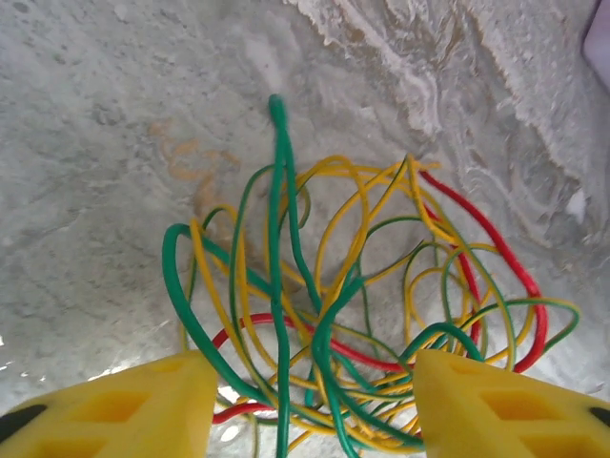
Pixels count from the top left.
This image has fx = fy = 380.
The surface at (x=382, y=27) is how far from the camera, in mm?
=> About 133 mm
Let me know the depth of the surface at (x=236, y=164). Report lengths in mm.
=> About 116 mm
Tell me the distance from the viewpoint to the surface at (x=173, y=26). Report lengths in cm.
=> About 10.1 cm
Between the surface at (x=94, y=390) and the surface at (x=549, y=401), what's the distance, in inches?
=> About 3.3 in
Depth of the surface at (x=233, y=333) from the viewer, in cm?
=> About 11.2 cm
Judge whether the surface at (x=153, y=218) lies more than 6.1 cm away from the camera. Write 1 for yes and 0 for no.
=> 1
